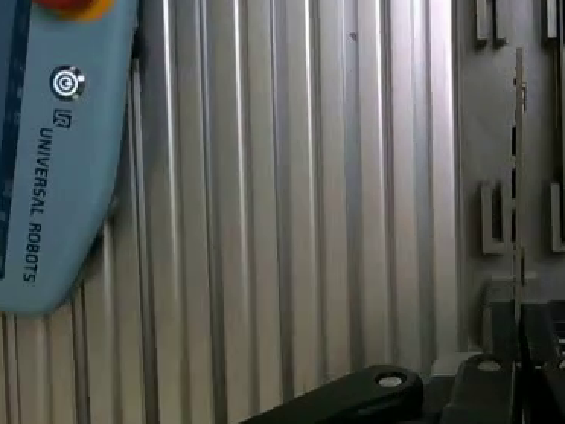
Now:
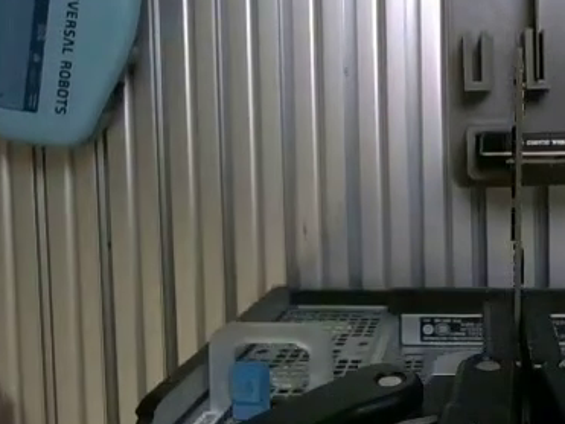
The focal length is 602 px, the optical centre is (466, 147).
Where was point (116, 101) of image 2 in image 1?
[93, 255]
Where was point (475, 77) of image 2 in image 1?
[495, 234]
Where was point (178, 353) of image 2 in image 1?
out of view
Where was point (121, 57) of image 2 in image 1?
[97, 216]
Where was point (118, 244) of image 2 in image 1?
[97, 407]
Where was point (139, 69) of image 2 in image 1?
[120, 217]
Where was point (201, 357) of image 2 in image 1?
out of view
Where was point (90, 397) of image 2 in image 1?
out of view
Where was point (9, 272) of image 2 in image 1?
out of view
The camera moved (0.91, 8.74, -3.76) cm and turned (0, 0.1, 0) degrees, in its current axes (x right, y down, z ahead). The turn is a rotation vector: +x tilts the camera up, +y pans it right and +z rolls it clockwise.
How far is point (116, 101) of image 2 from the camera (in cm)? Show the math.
In image 1: (93, 255)
Lens distortion: small
Without the rotation = (93, 255) rotated by (0, -0.1, 0) degrees = (92, 255)
Shift in y = 255 - 101 = 154 px
Pixels from centre = 255 - 147 = 108 px
Depth = (focal length * move down - pixels from centre * move ahead) / shift = (602 * 8.74 - 108 * (-3.76)) / 154 = (5261.48 - (-406.08)) / 154 = 5667.56 / 154 = 36.8 cm
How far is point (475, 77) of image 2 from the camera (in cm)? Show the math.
In image 1: (495, 234)
Lens distortion: small
Without the rotation = (495, 234) rotated by (0, -0.1, 0) degrees = (494, 234)
Shift in y = 234 - 77 = 157 px
Pixels from centre = 234 - 147 = 87 px
Depth = (focal length * move down - pixels from centre * move ahead) / shift = (602 * 8.74 - 87 * (-3.76)) / 157 = (5261.48 - (-327.12)) / 157 = 5588.6 / 157 = 35.6 cm
